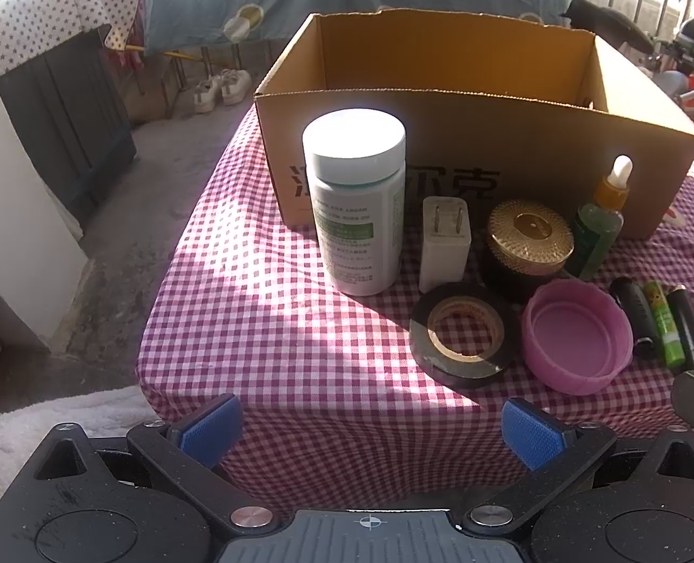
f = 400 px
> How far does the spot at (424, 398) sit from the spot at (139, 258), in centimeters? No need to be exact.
92 cm
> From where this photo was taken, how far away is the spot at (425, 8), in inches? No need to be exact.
49 in
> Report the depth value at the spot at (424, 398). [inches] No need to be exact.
8 in
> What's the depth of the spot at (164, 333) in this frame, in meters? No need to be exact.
0.24 m
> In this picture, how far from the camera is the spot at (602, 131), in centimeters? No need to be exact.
20 cm
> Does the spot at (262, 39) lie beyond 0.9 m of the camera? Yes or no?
yes
